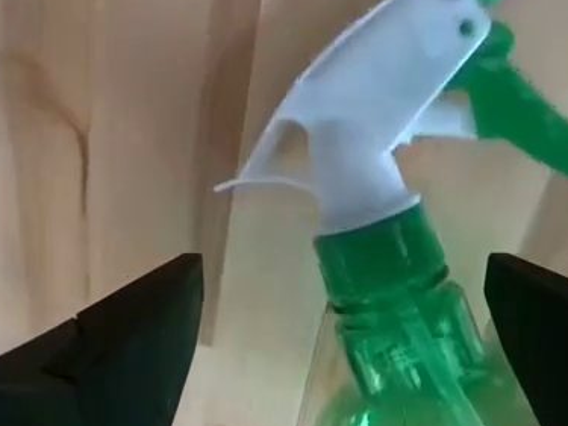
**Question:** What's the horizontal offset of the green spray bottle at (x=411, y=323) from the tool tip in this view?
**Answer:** 1.4 centimetres to the right

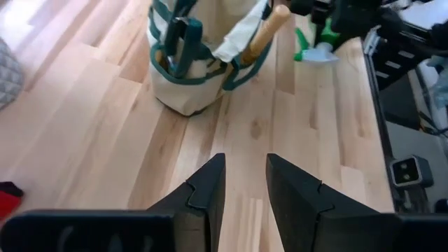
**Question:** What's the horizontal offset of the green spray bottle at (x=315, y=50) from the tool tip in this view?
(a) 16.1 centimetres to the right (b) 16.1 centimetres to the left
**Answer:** a

